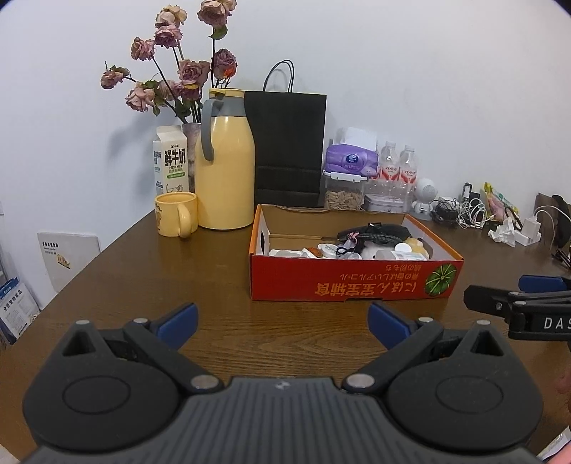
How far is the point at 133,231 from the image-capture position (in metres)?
0.549

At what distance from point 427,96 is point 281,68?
0.474m

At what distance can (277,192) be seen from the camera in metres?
0.705

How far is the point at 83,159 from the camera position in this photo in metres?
0.751

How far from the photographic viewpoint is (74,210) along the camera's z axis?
0.824 m

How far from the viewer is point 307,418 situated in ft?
0.154

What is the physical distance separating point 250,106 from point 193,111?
14.9 cm

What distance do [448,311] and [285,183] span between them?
1.650ft

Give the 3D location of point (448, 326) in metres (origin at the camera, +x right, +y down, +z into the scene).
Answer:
(0.234, 0.125, 0.311)

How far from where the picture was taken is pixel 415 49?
0.622m

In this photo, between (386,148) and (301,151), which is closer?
(301,151)

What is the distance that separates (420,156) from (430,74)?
0.964 ft

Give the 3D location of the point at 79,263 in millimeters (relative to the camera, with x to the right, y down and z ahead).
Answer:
(-888, 109, 908)

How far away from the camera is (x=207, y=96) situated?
650 millimetres

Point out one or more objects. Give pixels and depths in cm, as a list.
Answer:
- yellow thermos jug (225, 160): 52.9 cm
- braided strap (379, 232): 43.6 cm
- black paper bag (286, 150): 66.6 cm
- milk carton (170, 163): 60.2 cm
- red cardboard box (350, 283): 35.0 cm
- yellow mug (177, 212): 51.3 cm

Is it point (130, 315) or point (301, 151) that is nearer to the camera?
point (130, 315)

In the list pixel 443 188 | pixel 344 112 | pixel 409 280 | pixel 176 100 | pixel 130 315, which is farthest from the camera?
pixel 443 188

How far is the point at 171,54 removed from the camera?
0.634m
